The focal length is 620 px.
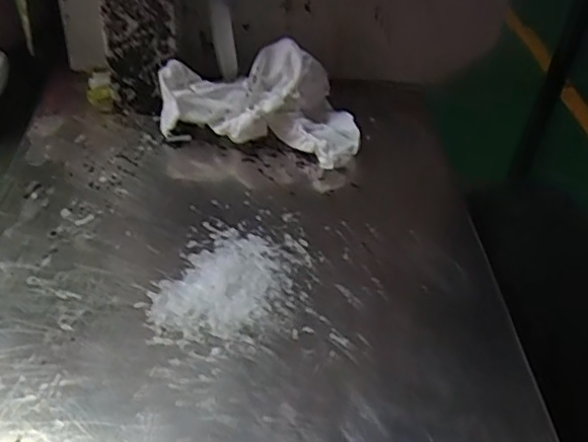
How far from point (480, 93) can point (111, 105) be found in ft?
2.049

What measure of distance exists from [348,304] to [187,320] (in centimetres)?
7.0

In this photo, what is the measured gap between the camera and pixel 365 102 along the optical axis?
0.383 metres

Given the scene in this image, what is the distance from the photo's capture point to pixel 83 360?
0.239 meters

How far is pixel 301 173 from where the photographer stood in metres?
0.335

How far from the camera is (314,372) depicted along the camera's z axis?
0.799 ft

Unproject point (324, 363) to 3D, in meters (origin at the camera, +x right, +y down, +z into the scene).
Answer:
(0.012, 0.057, 0.247)

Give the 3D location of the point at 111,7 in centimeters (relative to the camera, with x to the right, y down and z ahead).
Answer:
(-9.5, -11.1, 32.3)

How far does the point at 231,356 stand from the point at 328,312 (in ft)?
0.155

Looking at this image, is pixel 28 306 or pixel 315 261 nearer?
pixel 28 306

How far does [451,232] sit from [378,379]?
101mm

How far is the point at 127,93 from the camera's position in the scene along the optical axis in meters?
0.359

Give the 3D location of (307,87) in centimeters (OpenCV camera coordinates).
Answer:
(0.8, -7.5, 34.8)

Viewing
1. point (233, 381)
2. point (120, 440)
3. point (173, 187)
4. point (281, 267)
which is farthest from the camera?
point (173, 187)

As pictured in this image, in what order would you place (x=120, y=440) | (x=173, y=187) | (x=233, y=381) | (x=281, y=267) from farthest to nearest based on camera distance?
1. (x=173, y=187)
2. (x=281, y=267)
3. (x=233, y=381)
4. (x=120, y=440)

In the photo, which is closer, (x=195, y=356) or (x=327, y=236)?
(x=195, y=356)

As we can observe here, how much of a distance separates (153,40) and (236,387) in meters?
0.198

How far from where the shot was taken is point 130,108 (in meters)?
0.365

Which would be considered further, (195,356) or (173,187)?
(173,187)

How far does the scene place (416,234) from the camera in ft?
1.019

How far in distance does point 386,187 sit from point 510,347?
11.0cm

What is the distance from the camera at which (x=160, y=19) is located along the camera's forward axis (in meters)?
0.330

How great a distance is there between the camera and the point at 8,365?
236 millimetres
